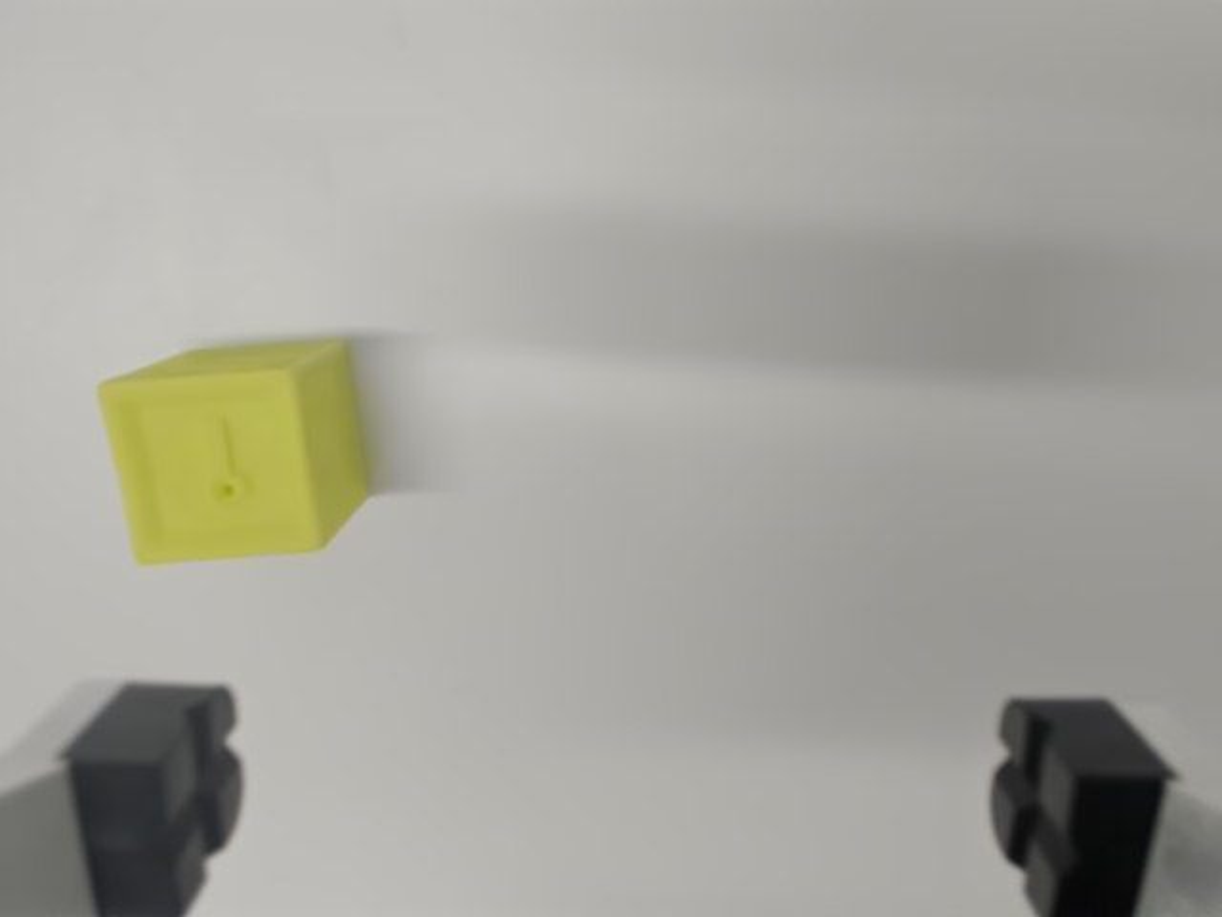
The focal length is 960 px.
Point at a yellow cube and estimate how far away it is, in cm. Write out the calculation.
Pixel: (235, 440)
Edges: (117, 466), (360, 439)
Size in pixels = √((360 − 117)² + (466 − 439)²) = 244 px
True size ≈ 7.0 cm
Distance = focal length × true size / size in pixels = 960 × 7.0 / 244 = 27.5 cm
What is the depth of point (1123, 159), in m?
0.302
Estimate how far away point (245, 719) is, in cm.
35.1
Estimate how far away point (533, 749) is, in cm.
35.5
